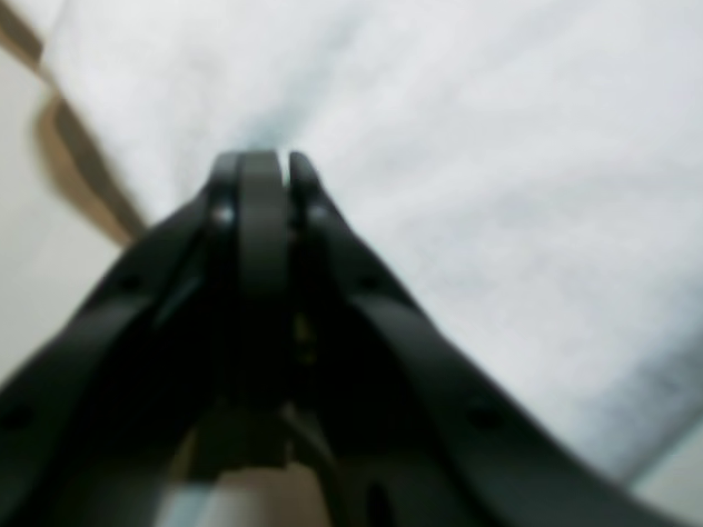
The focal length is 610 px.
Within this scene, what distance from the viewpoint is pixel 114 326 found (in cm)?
7.4

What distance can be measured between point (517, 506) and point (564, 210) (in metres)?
0.101

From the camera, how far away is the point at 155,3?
14.6 centimetres

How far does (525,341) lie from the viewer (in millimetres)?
139

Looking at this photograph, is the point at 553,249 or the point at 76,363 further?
the point at 553,249

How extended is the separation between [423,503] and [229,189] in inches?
2.45

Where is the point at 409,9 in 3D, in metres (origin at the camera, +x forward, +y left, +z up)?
(0.155, -0.015, 0.065)

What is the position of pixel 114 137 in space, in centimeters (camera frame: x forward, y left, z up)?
(13.1, 5.5, 2.9)

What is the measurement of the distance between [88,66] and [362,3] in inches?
2.78

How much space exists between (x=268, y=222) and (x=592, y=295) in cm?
7.9

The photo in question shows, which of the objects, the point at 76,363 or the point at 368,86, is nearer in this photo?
the point at 76,363

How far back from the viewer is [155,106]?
0.452 ft

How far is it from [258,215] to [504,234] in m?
0.066

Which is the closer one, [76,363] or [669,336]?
[76,363]

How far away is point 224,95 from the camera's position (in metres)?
0.142

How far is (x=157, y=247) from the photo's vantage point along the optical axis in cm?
9.1

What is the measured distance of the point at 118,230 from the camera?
0.431 feet

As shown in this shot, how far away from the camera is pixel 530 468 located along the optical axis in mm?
62

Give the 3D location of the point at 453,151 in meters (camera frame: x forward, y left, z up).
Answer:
(0.147, -0.023, 0.027)

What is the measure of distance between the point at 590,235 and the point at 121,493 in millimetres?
113

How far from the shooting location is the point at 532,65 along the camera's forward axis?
0.155 metres
